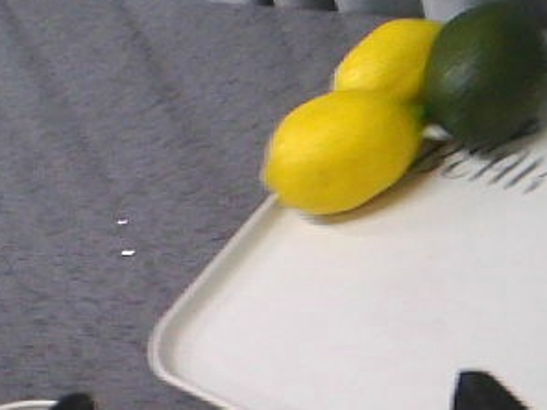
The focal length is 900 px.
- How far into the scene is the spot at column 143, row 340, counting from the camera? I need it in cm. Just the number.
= 48.2
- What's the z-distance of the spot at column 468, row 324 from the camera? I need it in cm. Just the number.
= 41.9
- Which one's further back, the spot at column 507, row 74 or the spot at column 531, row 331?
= spot at column 507, row 74
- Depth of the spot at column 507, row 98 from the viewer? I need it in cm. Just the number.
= 47.4
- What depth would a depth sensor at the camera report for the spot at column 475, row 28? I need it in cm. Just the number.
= 48.2
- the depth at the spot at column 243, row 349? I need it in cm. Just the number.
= 45.0
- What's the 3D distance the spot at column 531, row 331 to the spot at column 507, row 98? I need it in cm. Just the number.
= 13.3
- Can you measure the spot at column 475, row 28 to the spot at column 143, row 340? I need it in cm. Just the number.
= 24.3
